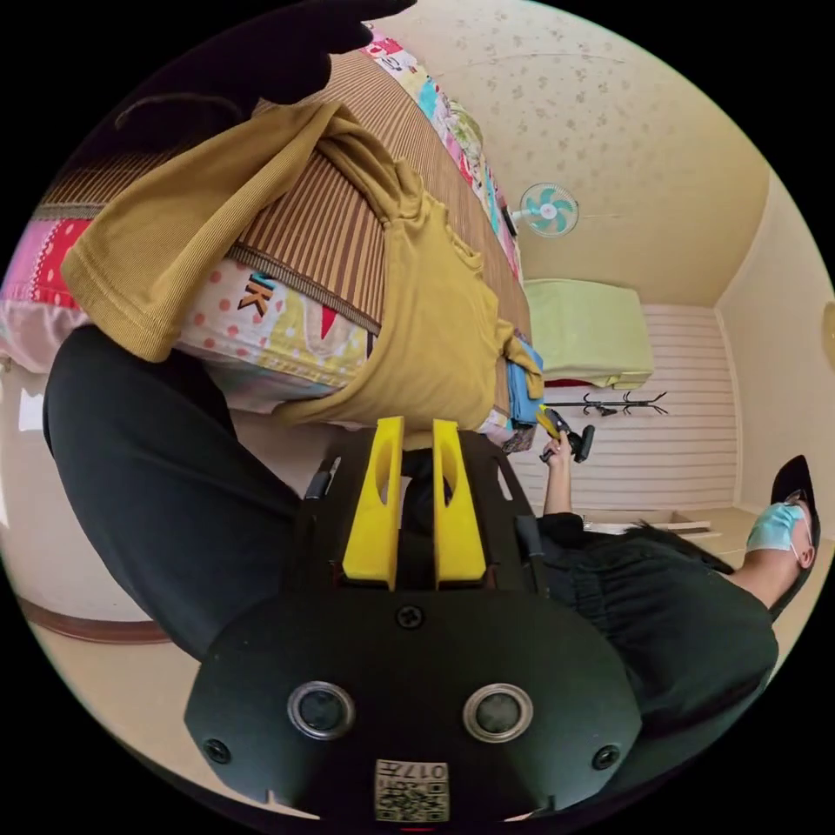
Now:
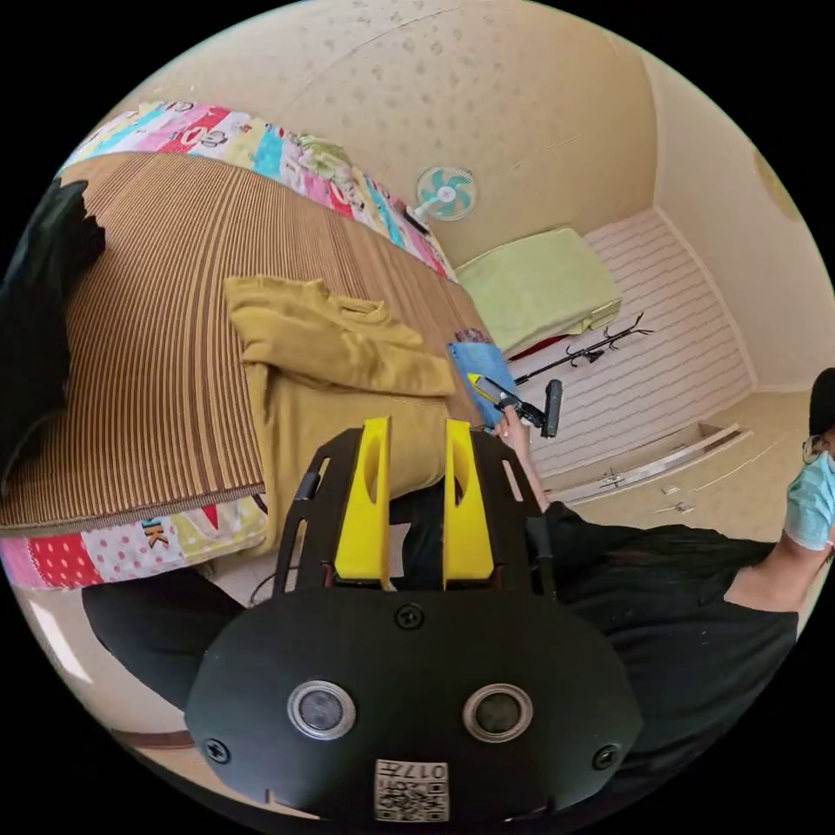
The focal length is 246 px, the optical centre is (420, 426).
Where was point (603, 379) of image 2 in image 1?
[606, 436]
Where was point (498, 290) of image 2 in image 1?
[548, 317]
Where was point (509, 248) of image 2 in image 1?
[573, 284]
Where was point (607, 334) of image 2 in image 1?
[626, 398]
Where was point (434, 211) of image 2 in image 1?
[530, 221]
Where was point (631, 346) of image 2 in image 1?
[643, 418]
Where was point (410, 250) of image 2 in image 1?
[501, 241]
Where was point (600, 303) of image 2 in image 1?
[632, 368]
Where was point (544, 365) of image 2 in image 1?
[559, 401]
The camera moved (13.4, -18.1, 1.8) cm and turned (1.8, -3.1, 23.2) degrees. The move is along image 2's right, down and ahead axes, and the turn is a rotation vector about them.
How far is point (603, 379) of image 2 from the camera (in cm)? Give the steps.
Same point in image 1: (606, 436)
Lens distortion: too large to triangulate
Estimated depth ≈ 233.8 cm
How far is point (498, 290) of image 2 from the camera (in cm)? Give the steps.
Same point in image 1: (548, 317)
Lens distortion: too large to triangulate
Estimated depth ≈ 229.8 cm
